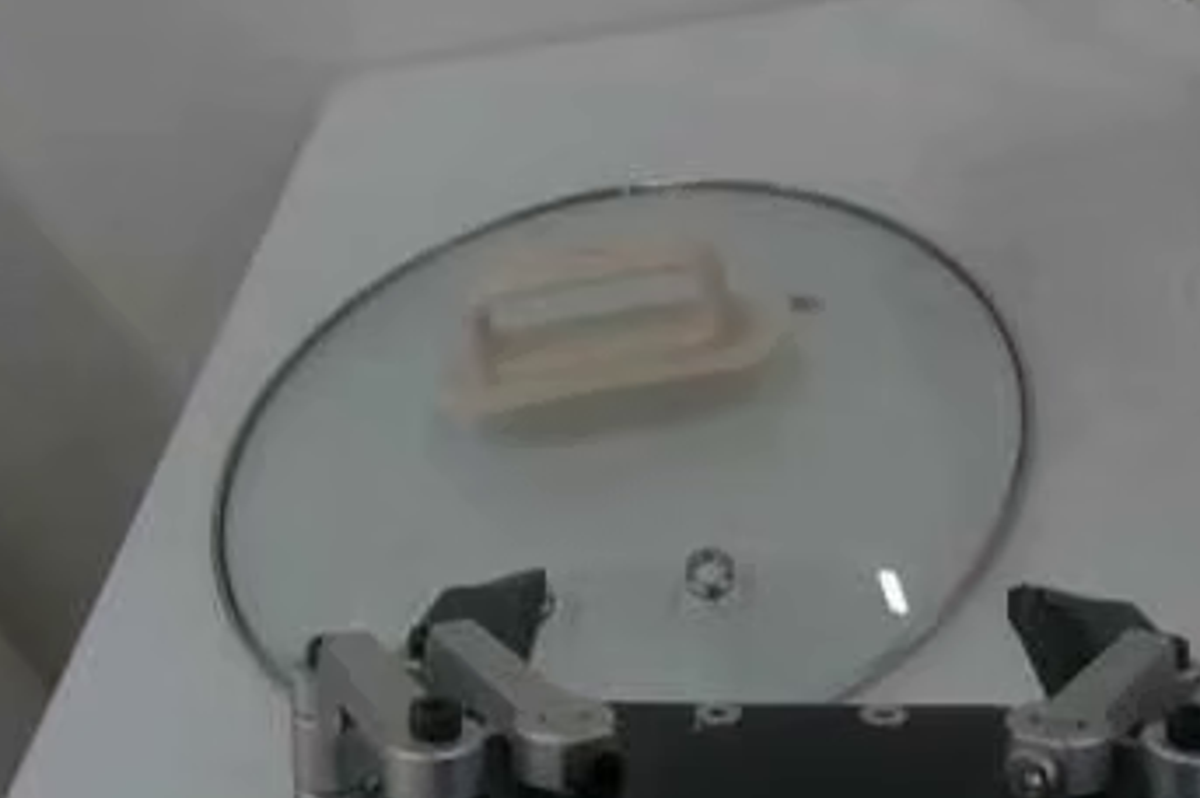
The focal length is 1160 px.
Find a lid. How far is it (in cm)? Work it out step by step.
Location: (669, 397)
Edge pixels: (236, 441), (1026, 441)
Size in pixels = 1026 − 236 = 790 px
Real size ≈ 27.9 cm
Depth = focal length × real size ÷ size in pixels = 1160 × 27.9 ÷ 790 = 41.0 cm
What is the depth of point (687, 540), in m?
0.352
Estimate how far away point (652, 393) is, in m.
0.405
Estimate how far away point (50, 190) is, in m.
0.682
